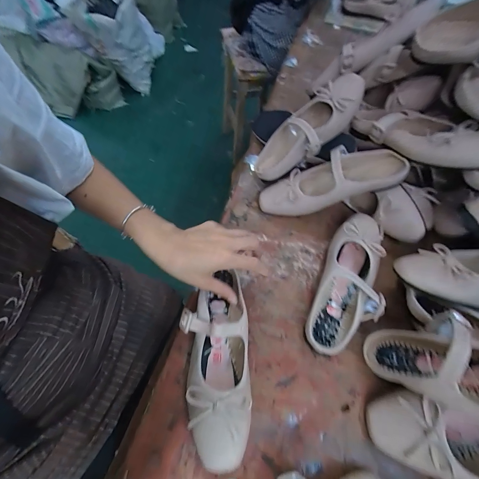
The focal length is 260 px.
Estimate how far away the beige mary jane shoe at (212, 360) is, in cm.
32.9
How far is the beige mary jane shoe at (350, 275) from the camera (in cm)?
39.5
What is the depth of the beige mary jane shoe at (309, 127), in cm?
45.9
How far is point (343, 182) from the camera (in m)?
0.41
